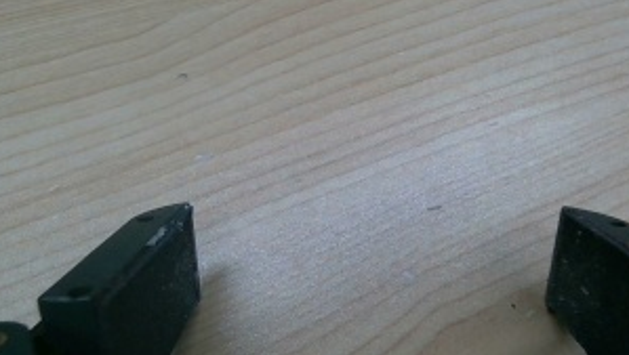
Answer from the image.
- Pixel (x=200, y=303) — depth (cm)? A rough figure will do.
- 11 cm
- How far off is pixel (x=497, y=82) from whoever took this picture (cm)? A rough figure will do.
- 14 cm
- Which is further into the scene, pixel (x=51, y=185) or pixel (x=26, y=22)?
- pixel (x=26, y=22)
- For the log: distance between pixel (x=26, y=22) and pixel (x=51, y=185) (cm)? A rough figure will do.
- 7 cm
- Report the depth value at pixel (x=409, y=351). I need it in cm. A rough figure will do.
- 10 cm
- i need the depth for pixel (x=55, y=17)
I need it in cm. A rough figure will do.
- 15 cm
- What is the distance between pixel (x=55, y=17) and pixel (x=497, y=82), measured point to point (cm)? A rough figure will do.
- 14 cm
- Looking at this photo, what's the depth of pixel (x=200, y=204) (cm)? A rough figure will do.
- 12 cm
